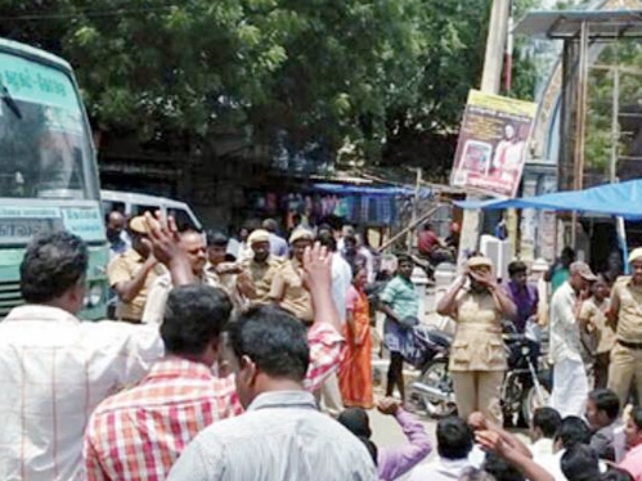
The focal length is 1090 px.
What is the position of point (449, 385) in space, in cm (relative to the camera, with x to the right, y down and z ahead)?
(112, 126, 952)

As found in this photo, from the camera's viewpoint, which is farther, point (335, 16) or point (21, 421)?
point (335, 16)

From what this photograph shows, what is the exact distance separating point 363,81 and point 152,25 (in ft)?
11.9

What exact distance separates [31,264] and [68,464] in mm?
590

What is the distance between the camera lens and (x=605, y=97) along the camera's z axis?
18.8 m

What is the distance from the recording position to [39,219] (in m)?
6.49

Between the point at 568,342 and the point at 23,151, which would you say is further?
the point at 568,342

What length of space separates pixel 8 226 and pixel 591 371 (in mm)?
5533

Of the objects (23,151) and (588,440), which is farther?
(23,151)

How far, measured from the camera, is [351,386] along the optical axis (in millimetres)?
8922

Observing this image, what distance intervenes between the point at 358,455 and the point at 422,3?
12.8 m

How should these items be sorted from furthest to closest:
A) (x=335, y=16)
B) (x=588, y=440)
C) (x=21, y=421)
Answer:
(x=335, y=16), (x=588, y=440), (x=21, y=421)

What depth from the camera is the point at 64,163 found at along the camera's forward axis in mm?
6988

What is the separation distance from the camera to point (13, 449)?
3.05 meters

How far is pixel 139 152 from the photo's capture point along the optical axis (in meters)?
16.5

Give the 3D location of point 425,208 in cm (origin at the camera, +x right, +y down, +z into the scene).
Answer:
(196, -59, 2061)

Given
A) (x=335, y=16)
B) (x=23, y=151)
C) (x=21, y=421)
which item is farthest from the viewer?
(x=335, y=16)

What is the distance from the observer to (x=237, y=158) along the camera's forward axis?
17.2 metres

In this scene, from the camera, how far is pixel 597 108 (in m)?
18.2

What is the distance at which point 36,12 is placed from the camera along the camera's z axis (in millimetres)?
9923

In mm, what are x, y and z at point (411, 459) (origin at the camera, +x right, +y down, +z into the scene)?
(391, 952, 4718)

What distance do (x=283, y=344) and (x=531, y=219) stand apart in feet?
60.0

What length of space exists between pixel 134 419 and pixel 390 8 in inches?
333
